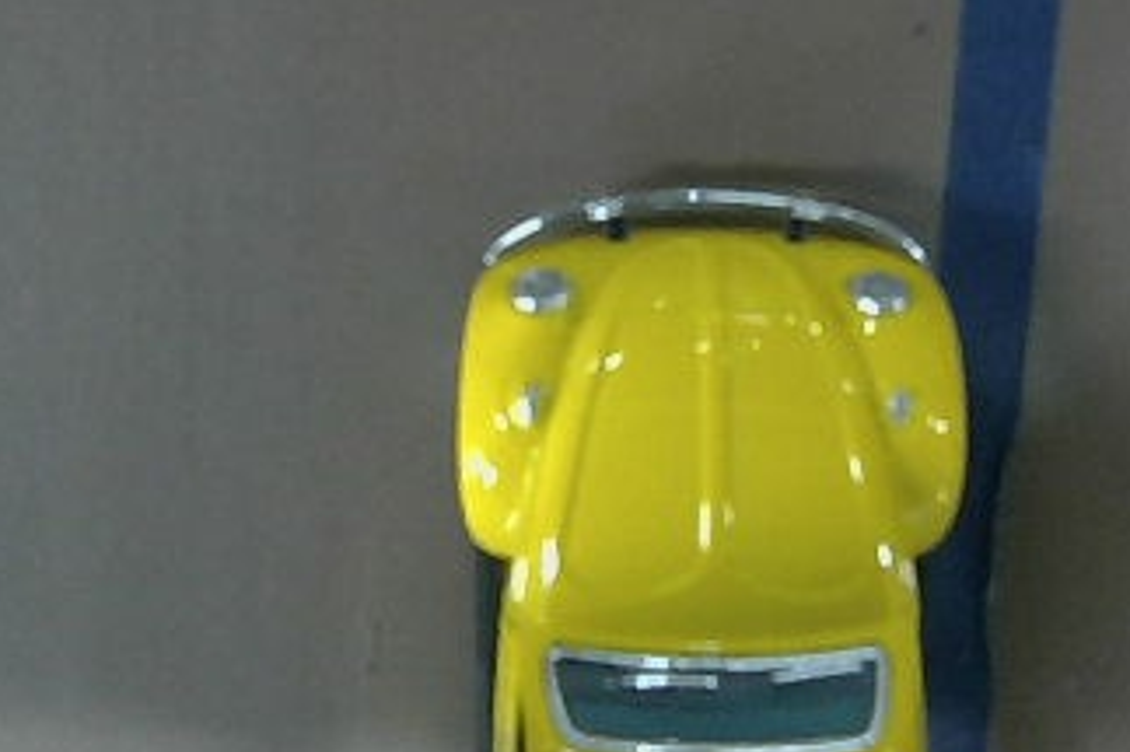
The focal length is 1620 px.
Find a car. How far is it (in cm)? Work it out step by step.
Location: (715, 382)
Opposite edges: (495, 661), (918, 661)
Span in pixels = 918 - 495 = 423 px
Actual span ≈ 3.8 cm
Distance = focal length · actual span / span in pixels = 1620 · 3.8 / 423 = 14.6 cm
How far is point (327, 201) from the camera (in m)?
0.17
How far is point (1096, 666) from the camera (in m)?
0.18
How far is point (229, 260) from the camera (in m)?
0.17
